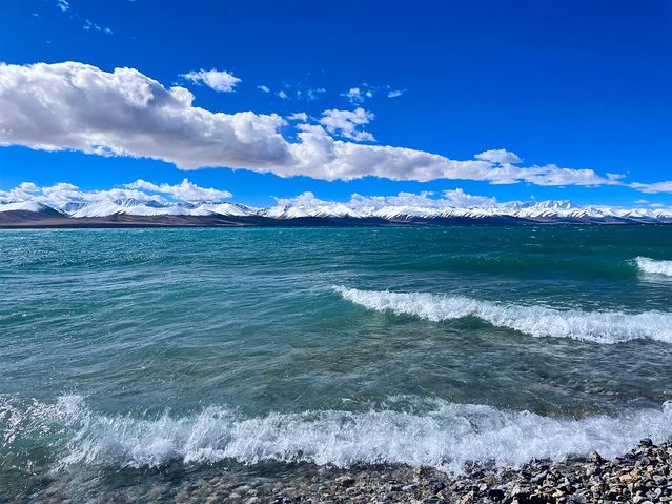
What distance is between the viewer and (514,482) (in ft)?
21.1

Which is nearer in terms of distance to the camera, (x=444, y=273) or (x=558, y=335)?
(x=558, y=335)

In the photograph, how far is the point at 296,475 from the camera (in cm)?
701

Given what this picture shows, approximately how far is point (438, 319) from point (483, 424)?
30.1 ft

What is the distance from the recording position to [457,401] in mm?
9422

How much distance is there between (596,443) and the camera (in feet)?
24.5

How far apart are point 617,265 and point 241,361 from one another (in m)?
37.3

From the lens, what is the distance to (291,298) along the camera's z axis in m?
22.1

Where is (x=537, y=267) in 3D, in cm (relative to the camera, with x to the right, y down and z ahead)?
(1845, 147, 3569)

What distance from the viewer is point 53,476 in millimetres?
7067

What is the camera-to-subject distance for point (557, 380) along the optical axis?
10.5 m

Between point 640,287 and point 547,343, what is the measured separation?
16.3m

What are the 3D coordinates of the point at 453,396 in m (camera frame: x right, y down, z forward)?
(2.93, 3.59, 9.72)

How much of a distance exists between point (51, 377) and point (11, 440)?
350 cm

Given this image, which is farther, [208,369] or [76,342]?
[76,342]

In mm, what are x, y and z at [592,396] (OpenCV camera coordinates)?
(6251, 3517, 9511)

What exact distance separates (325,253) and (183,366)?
43.2 meters

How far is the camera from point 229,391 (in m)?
10.1

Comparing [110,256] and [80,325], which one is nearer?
[80,325]

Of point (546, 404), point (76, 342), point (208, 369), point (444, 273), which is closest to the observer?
point (546, 404)

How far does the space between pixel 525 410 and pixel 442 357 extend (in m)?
3.81

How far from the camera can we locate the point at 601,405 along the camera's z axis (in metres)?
9.05

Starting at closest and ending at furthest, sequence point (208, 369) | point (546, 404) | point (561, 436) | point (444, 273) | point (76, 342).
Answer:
1. point (561, 436)
2. point (546, 404)
3. point (208, 369)
4. point (76, 342)
5. point (444, 273)
